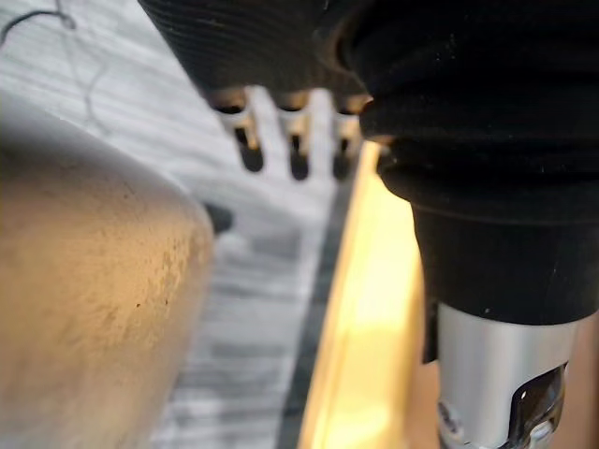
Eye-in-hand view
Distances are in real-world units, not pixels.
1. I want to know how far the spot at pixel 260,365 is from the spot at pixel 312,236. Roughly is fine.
30 cm.
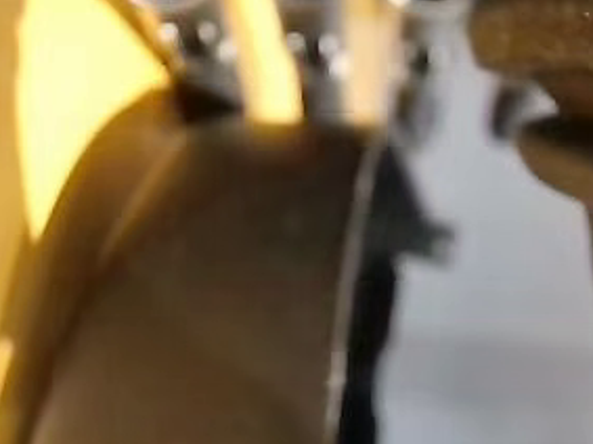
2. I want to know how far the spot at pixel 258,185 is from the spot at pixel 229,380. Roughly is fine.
3 cm.
